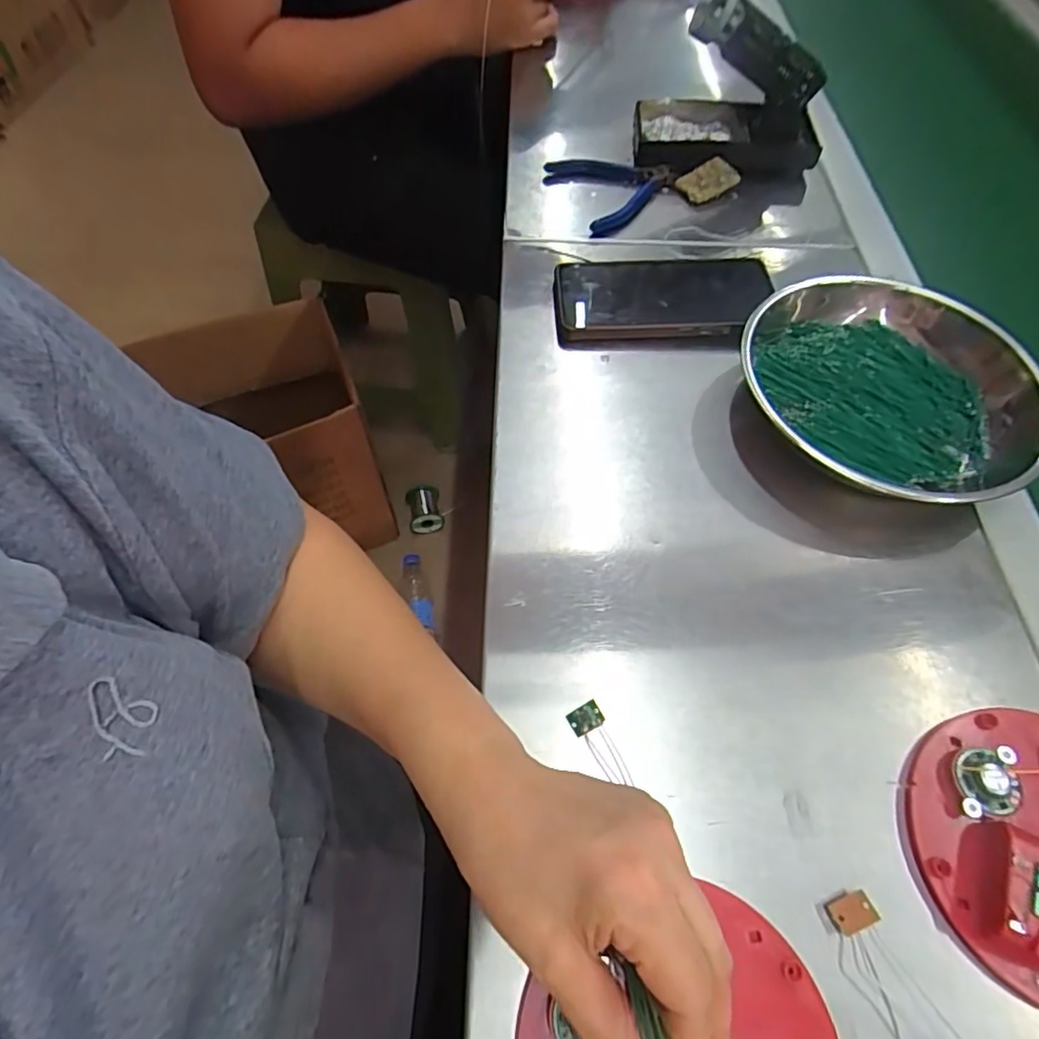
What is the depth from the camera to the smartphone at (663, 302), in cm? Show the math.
Edge pixels: (552, 295), (773, 291)
Physical size across the view ~ 16.8 cm
Apparent size = sqrt((773 - 552)**2 + (295 - 291)**2) = 221 px
Focal length ~ 590 px
Depth = focal length * physical size / apparent size = 590 * 16.8 / 221 = 44.9 cm
